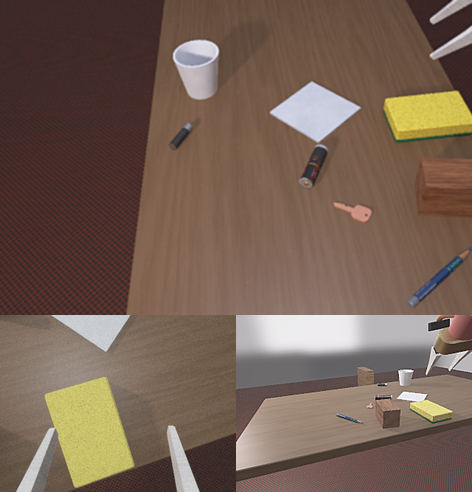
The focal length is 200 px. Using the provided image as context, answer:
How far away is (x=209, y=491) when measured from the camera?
1.180 meters

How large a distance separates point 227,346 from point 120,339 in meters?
0.156

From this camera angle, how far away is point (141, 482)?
3.751 feet

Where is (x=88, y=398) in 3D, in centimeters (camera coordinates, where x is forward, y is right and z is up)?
(23.1, -3.4, 0.6)

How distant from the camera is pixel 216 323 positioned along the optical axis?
0.898ft

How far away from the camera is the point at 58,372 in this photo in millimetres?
255

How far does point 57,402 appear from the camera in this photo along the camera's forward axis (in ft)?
0.750

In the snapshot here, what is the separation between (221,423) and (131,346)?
168 millimetres

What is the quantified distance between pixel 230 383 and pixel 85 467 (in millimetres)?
230

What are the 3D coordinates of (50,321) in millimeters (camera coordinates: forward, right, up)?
(254, -85, 104)

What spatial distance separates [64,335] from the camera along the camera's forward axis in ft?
0.839

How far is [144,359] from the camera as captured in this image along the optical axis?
26.5cm

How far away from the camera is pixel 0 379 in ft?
0.818

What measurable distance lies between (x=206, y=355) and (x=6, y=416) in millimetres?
276

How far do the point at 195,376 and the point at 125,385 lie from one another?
100mm

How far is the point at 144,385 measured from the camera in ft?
0.869

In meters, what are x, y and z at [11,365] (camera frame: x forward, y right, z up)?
(0.250, -0.131, 0.047)
